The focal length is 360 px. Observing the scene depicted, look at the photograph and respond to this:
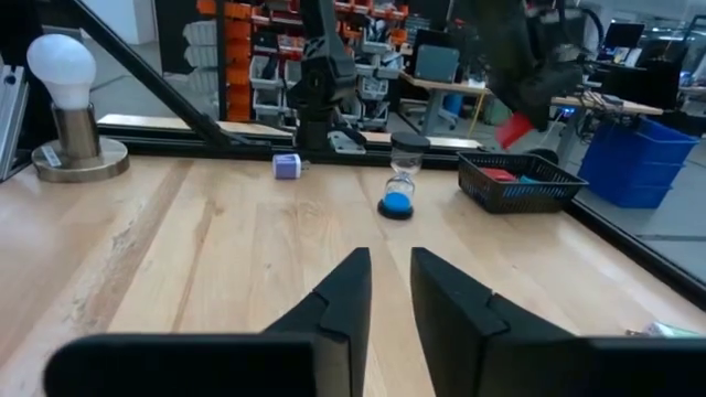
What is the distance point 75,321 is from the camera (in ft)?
0.819

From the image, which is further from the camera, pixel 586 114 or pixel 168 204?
pixel 586 114

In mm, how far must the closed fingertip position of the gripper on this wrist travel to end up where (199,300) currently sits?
227

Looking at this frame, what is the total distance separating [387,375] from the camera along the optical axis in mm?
246

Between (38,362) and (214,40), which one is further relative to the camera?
(214,40)

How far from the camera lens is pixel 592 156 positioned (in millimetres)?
2857

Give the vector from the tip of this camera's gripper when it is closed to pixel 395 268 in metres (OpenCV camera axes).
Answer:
(0.030, 0.049, 0.245)

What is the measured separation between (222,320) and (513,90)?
0.392 metres

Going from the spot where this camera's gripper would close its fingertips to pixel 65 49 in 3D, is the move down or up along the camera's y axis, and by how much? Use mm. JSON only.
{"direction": "up", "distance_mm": 175}

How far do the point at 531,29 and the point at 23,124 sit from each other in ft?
1.997

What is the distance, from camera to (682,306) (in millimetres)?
362

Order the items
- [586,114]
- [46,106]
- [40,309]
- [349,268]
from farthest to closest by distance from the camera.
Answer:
[586,114] → [46,106] → [40,309] → [349,268]

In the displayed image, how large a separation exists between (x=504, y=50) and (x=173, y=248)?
412 millimetres

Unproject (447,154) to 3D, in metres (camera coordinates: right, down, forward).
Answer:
(0.167, -0.081, 0.642)

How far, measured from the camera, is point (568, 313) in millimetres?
328

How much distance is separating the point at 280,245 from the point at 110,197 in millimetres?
205

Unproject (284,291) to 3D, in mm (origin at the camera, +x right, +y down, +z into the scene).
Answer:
(-60, 78, 305)

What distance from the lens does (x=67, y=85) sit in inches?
14.91

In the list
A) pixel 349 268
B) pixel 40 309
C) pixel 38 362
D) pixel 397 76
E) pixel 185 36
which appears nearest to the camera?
pixel 349 268

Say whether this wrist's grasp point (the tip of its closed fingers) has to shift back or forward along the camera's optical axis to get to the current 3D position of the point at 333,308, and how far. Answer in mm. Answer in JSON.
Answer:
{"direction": "back", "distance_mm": 42}

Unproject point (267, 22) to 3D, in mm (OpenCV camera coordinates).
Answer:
(-513, -1051, 2109)

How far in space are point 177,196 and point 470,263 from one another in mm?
341

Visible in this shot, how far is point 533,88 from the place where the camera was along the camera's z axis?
394 millimetres

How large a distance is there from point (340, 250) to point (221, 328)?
0.141 m

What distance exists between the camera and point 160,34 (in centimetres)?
344.2

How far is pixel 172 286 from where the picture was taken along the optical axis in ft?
0.962

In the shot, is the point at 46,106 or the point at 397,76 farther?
the point at 397,76
